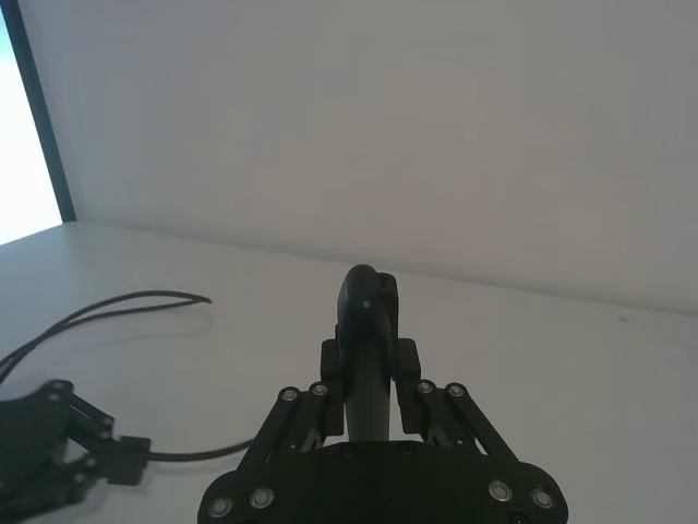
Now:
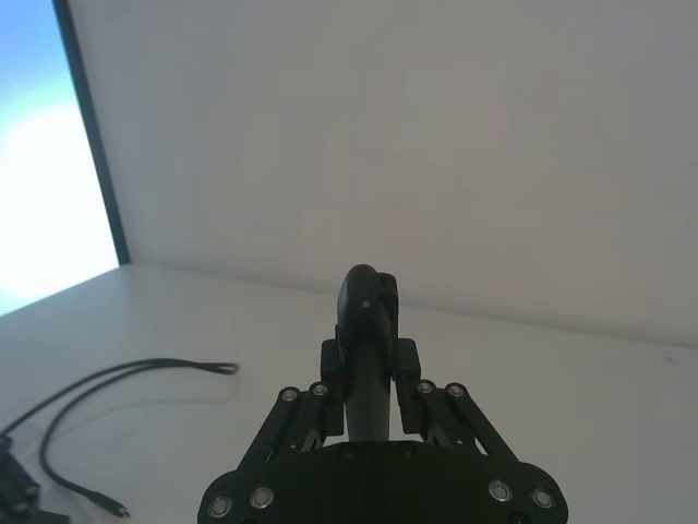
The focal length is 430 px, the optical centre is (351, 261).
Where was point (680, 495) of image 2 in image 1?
[642, 450]
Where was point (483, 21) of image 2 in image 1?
out of view
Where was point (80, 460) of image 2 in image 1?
hidden
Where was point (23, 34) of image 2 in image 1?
out of view
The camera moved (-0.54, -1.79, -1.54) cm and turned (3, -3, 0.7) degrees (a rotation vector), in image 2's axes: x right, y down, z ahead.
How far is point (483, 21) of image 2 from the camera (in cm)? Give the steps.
In image 1: out of view, so can't triangulate
Depth ≈ 47.7 cm
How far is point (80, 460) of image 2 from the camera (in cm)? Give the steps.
In image 1: hidden, so can't triangulate
Depth ≈ 38.7 cm
